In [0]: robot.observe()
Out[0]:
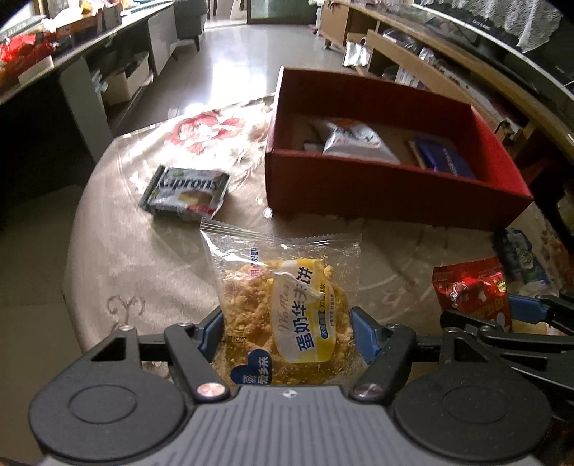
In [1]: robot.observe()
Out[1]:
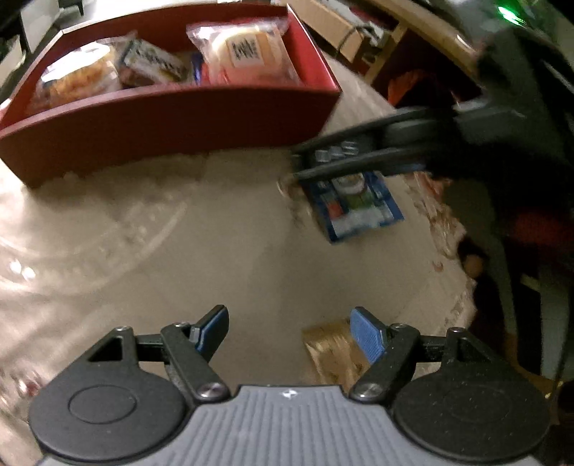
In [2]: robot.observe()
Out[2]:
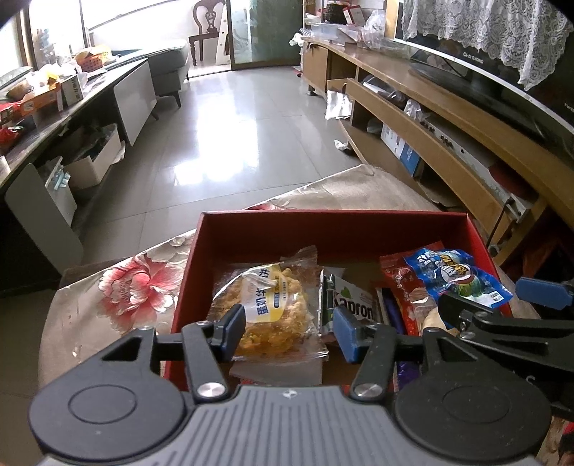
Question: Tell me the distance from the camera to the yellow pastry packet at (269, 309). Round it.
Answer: It's roughly 19 centimeters from the lens.

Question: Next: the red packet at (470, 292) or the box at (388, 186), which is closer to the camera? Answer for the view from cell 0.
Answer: The red packet is closest.

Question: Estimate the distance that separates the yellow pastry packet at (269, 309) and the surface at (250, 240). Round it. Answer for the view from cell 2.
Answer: Straight line: 9 centimeters.

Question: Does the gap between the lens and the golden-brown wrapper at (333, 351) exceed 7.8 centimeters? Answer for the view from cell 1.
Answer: Yep.

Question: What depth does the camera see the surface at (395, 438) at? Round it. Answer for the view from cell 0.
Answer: About 4 centimeters from the camera.

